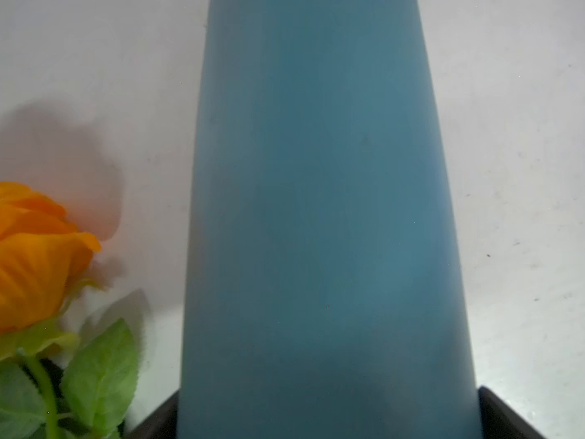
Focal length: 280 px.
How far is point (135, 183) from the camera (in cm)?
14.0
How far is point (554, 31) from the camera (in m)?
0.130
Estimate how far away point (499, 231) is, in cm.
13.4
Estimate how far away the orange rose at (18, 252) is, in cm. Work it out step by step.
Actual size ≈ 5.6 cm
Edges: (18, 183), (18, 329)
Size in pixels = 329 − 183 = 146 px
Depth = focal length × actual size / size in pixels = 280 × 5.6 / 146 = 10.7 cm
